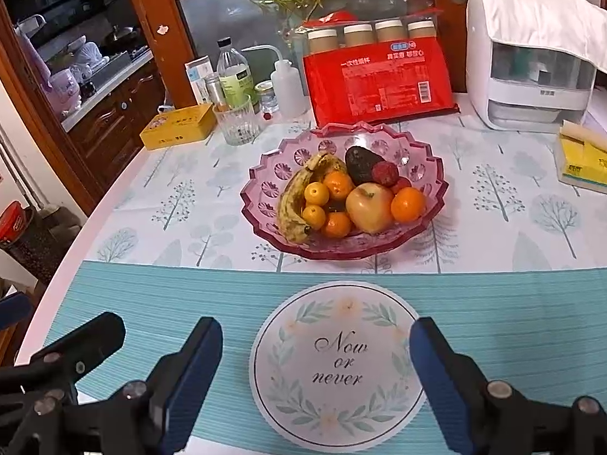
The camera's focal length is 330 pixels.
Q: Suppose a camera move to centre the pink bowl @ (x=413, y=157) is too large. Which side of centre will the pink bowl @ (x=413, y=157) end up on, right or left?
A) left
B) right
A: A)
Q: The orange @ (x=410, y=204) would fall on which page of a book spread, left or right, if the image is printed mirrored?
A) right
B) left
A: B)
